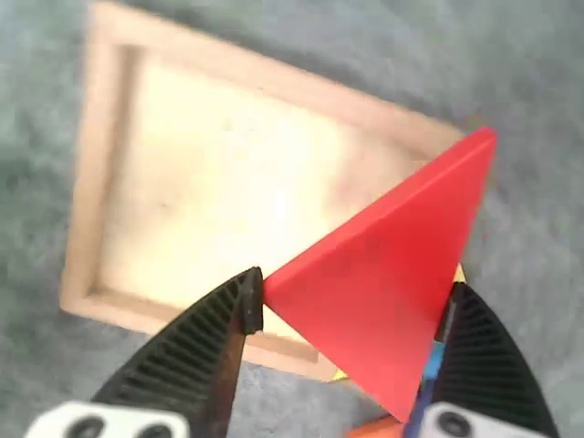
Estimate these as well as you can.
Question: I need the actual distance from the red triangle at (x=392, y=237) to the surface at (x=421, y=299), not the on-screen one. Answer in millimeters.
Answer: 24 mm.

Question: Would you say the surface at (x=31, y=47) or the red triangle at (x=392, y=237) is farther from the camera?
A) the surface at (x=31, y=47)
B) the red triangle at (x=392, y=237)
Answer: A)

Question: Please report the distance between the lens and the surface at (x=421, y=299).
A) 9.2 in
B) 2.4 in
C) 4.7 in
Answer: C)

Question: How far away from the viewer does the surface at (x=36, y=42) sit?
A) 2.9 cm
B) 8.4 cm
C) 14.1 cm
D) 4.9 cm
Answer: C)

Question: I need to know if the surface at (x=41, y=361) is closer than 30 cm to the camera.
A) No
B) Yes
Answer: B)

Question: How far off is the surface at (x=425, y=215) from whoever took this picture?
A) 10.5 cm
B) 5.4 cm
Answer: A)

